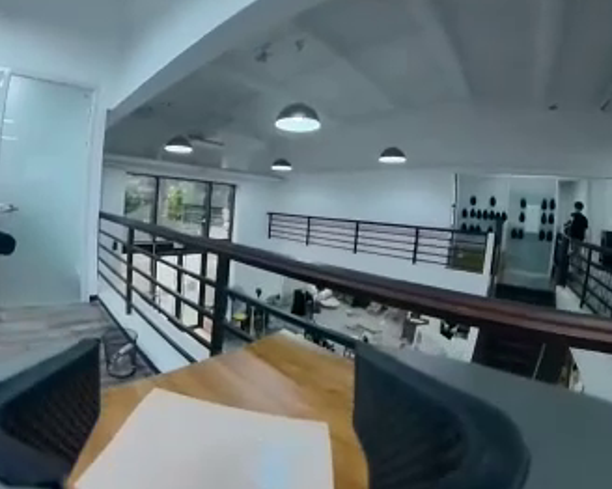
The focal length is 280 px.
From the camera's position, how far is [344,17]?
9.397ft

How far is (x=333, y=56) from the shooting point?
12.359 ft

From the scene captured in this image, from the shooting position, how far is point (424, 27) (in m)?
3.017

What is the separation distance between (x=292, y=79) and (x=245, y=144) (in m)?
1.814

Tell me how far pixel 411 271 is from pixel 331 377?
6226 millimetres

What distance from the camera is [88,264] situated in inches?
91.86

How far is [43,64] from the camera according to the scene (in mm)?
1562

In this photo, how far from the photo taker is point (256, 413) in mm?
471

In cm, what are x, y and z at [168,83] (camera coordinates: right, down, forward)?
(-100.5, -124.6, 176.3)

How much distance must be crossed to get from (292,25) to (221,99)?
8.461 feet

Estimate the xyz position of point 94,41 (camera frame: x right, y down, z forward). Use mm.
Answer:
(-2075, -2094, 1893)

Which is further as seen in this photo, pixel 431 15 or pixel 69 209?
pixel 431 15

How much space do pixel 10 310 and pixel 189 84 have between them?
4.442 metres

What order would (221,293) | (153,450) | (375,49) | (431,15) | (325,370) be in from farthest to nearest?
(375,49), (431,15), (221,293), (325,370), (153,450)

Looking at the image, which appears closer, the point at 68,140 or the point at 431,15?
the point at 68,140

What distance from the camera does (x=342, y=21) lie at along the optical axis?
293.9cm

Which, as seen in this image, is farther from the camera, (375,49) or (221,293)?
(375,49)

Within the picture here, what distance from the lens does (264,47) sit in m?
2.781

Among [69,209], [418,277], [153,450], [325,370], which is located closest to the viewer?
[153,450]

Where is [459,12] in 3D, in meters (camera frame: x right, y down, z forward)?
(1.993, -2.567, 2.637)

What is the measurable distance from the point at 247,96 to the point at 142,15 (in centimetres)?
318.7

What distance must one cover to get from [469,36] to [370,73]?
165.0 cm

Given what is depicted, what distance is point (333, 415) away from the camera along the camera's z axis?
0.585 m
